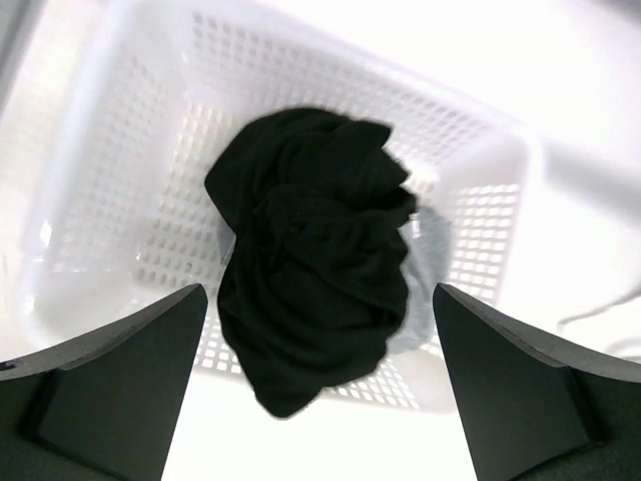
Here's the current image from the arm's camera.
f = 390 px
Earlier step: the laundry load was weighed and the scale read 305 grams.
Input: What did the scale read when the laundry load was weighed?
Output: 305 grams
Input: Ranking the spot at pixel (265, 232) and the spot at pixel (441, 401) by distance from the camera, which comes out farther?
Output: The spot at pixel (441, 401).
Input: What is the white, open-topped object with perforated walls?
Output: It is a white plastic basket.
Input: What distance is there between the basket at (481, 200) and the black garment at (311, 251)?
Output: Around 20.7 cm.
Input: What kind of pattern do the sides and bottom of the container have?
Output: They are covered in rows of small holes.
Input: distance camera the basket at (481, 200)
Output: Around 36.1 cm.
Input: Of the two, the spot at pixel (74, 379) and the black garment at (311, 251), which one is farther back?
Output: The black garment at (311, 251).
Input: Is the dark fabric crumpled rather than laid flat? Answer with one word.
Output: Yes
